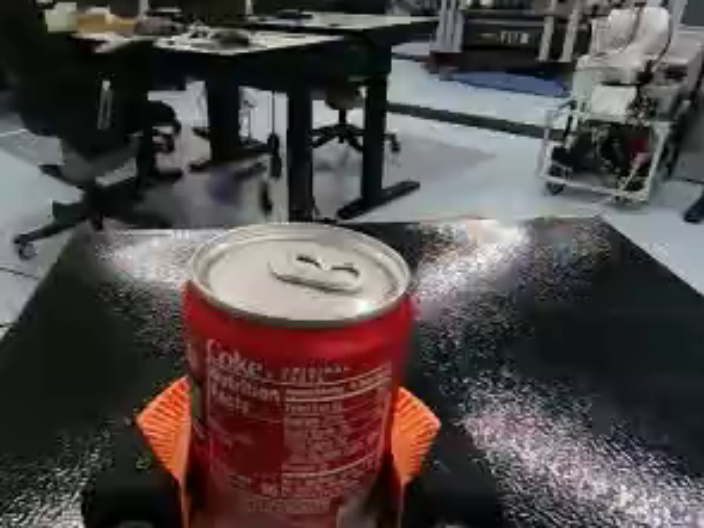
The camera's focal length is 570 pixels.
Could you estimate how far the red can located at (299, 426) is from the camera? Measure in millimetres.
approximately 133mm

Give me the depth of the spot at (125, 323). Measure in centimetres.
approximately 35.8cm

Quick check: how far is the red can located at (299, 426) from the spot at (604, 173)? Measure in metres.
approximately 3.022m

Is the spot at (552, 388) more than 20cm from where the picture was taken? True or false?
true

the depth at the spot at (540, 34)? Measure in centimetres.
approximately 555.7cm

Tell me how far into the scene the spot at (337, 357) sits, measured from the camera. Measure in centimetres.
approximately 12.7cm

